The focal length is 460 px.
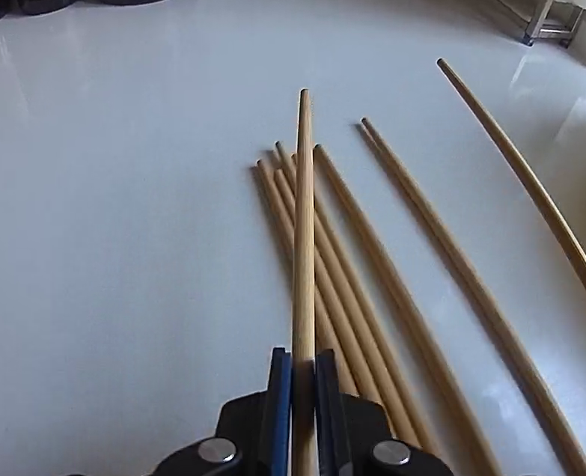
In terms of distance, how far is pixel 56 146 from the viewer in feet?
0.760

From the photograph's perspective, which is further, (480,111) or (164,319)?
(480,111)

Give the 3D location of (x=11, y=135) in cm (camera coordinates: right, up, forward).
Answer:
(-17.0, 6.2, 23.4)

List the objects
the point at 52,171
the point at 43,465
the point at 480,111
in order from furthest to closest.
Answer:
1. the point at 480,111
2. the point at 52,171
3. the point at 43,465

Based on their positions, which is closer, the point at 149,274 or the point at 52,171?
the point at 149,274

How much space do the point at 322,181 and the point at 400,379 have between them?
109 millimetres

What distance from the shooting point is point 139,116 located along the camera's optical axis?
252 millimetres

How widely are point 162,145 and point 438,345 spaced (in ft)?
0.567

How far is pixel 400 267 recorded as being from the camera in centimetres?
20.9

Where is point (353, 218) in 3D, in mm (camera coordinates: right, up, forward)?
(29, 10, 221)

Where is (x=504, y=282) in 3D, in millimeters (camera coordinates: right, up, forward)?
(105, -22, 211)

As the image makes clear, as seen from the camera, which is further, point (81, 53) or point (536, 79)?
point (536, 79)

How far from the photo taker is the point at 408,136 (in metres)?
0.267

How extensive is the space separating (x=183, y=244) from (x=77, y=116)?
12.0 cm

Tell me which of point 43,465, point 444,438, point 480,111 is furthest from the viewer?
point 480,111

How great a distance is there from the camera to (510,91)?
322 millimetres

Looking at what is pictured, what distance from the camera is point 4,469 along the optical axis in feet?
0.434

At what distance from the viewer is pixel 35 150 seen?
9.00 inches

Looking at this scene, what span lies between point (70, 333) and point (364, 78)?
0.243 m

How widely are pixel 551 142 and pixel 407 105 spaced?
0.114m

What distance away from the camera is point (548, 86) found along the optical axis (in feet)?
1.123

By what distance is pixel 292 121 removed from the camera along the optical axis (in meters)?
0.262

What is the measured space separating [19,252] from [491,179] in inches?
10.24
